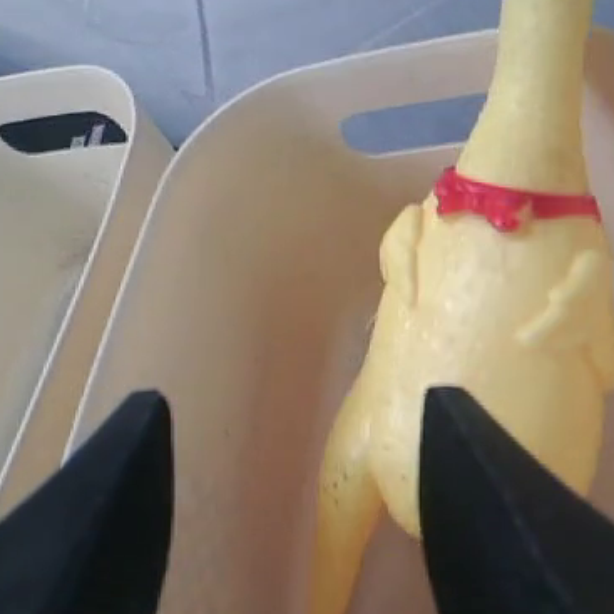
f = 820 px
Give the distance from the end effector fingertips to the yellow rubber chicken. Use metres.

0.135 meters

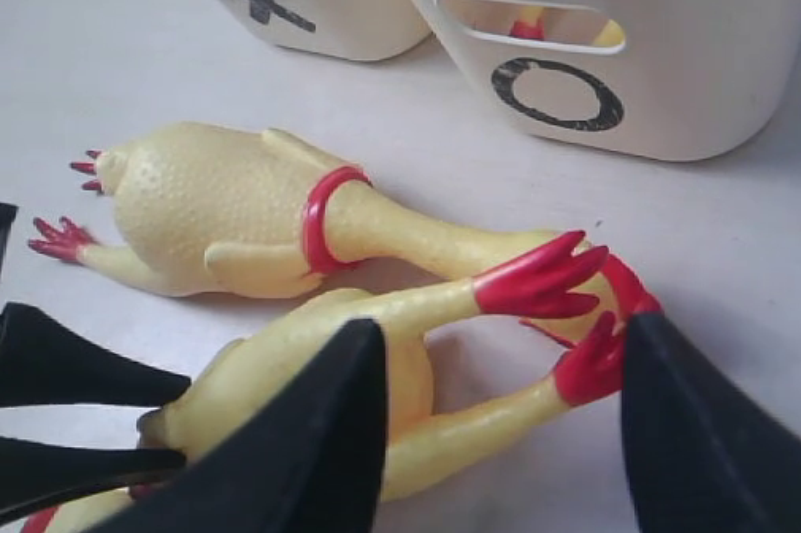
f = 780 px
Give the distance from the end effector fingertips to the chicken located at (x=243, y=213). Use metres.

0.269 meters

